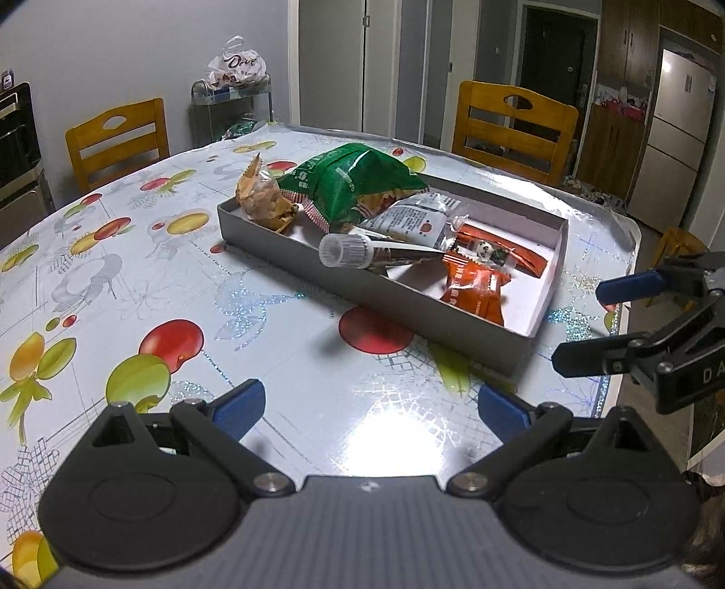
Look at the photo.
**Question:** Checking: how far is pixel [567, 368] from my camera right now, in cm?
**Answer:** 14.7

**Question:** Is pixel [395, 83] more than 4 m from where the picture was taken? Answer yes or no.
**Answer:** No.

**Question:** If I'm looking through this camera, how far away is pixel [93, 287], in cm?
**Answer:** 26.4

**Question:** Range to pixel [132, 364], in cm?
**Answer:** 19.9

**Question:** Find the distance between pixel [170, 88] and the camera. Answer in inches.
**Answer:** 41.7

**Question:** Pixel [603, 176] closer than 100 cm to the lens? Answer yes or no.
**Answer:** No.

